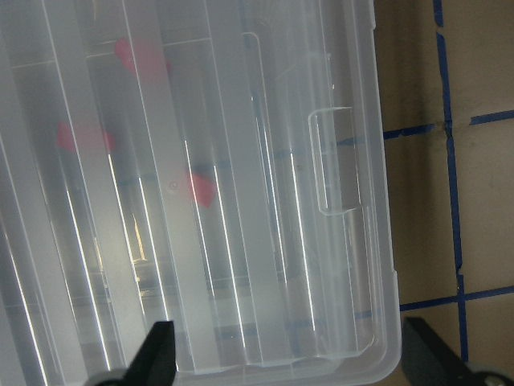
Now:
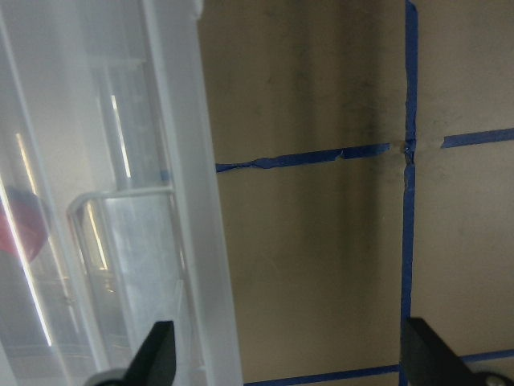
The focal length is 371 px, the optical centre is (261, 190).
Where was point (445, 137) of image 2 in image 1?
[471, 118]
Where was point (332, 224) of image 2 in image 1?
[399, 183]
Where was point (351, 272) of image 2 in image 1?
[415, 218]
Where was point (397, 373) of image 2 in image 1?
[456, 303]
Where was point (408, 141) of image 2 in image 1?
[447, 121]
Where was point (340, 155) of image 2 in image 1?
[402, 133]
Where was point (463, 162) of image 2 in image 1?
[486, 133]
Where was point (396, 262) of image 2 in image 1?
[447, 210]
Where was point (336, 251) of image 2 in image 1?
[403, 203]
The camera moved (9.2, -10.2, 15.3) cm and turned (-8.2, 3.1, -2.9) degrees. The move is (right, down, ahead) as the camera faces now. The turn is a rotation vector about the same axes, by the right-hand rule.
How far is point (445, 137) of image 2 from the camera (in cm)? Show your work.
Same point in image 1: (471, 118)
Lens distortion: small
With the camera's turn undone = (471, 118) rotated by (8.2, -3.1, 2.9) degrees = (457, 74)
Disparity in y = 74 - 137 = -63 px
Pixels from centre = 74 - 190 = -116 px
Depth = (focal length * move down - pixels from centre * move ahead) / disparity = (371 * (-10.2) - (-116) * 15.3) / (-63) = (-3784.2 - (-1774.8)) / (-63) = -2009.4 / (-63) = 31.9 cm
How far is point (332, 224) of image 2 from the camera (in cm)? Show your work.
Same point in image 1: (399, 183)
Lens distortion: small
With the camera's turn undone = (399, 183) rotated by (8.2, -3.1, 2.9) degrees = (380, 137)
Disparity in y = 137 - 224 = -87 px
Pixels from centre = 137 - 190 = -53 px
Depth = (focal length * move down - pixels from centre * move ahead) / disparity = (371 * (-10.2) - (-53) * 15.3) / (-87) = (-3784.2 - (-810.9)) / (-87) = -2973.3 / (-87) = 34.2 cm
